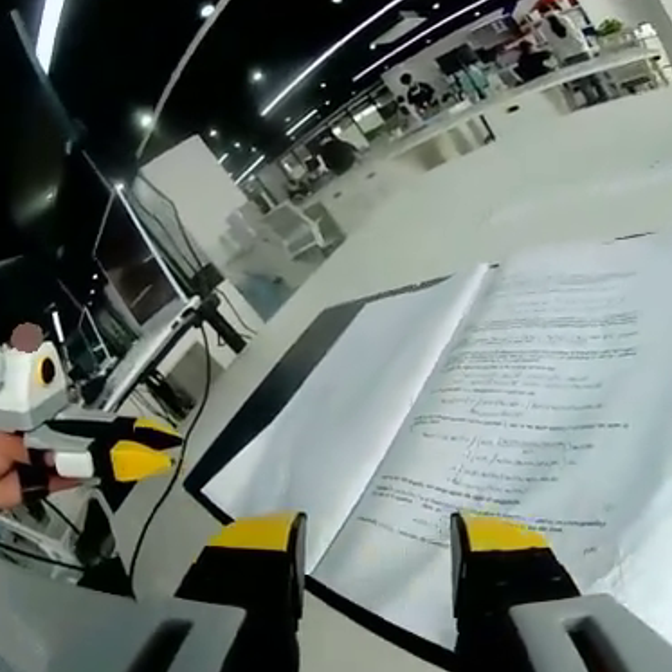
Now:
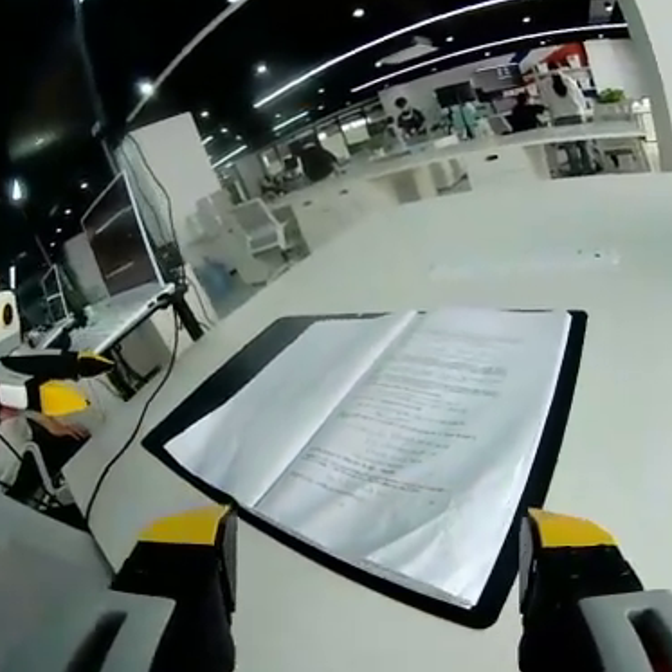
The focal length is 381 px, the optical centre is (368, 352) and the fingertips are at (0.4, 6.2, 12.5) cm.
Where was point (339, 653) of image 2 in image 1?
out of view
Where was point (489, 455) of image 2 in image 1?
[659, 445]
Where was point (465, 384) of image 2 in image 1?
[586, 346]
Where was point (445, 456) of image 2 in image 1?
[591, 462]
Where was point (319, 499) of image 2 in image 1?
[409, 557]
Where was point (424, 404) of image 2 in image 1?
[536, 385]
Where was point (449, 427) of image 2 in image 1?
[583, 415]
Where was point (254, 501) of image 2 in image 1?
[313, 564]
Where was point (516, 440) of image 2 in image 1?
out of view
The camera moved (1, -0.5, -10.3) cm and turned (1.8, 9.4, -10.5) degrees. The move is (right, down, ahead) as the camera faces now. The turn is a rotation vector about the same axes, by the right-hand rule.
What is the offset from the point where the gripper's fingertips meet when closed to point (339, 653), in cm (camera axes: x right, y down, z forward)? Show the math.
Same point in image 1: out of view, so can't triangulate
Depth ~ 16.7 cm
Right of the camera ~ -1.7 cm
Down from the camera ~ 17.1 cm
Offset = (right, down, depth) - fingertips = (-1.7, 17.1, 16.7) - (0.4, 6.2, 12.5) = (-2.1, 10.9, 4.2) cm
Would closing now pinch that exact spot? no
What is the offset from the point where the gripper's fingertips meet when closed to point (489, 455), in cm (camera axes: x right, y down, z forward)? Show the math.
Same point in image 1: (659, 445)
Lens distortion: too large to triangulate
Depth ~ 24.2 cm
Right of the camera ~ 8.1 cm
Down from the camera ~ 7.0 cm
Offset = (right, down, depth) - fingertips = (8.1, 7.0, 24.2) - (0.4, 6.2, 12.5) = (7.7, 0.8, 11.7) cm
Would closing now pinch that exact spot? no
